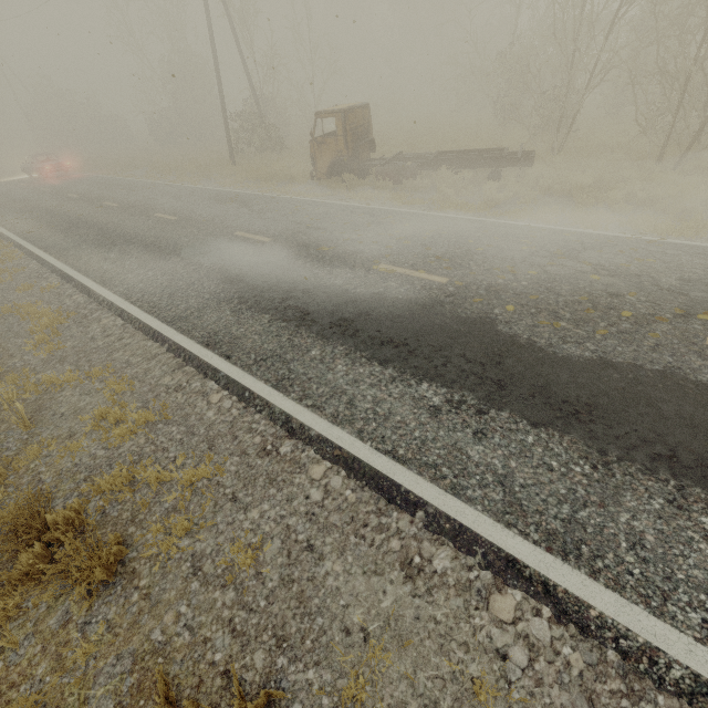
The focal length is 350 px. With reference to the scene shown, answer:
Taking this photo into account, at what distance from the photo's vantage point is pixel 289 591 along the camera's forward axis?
2.94 metres

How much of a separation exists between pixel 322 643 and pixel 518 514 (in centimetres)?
187

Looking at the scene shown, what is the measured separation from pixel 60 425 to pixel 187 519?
2792 millimetres

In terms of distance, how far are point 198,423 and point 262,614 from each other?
2.49 meters

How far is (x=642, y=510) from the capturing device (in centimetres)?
293

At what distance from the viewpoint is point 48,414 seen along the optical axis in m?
5.08

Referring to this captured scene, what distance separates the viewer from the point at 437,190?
11.3m

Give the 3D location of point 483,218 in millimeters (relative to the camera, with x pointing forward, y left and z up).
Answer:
(8969, -3293, 3433)

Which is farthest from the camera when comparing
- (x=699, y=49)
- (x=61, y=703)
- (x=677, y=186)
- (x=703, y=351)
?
(x=699, y=49)

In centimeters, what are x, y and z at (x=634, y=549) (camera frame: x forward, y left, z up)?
(273, -216, -151)

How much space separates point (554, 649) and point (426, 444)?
179 centimetres

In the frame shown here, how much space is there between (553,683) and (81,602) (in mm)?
3742

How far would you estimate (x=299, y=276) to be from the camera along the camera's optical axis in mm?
7180

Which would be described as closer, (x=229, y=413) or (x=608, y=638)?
(x=608, y=638)

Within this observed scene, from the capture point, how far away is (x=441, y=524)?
10.3 feet

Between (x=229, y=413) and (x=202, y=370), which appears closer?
(x=229, y=413)

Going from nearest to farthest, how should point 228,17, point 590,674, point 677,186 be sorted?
1. point 590,674
2. point 677,186
3. point 228,17

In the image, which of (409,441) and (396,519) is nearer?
(396,519)

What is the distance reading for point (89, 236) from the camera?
11.6m

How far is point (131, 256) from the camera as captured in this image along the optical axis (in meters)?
9.49

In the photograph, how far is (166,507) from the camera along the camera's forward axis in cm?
369
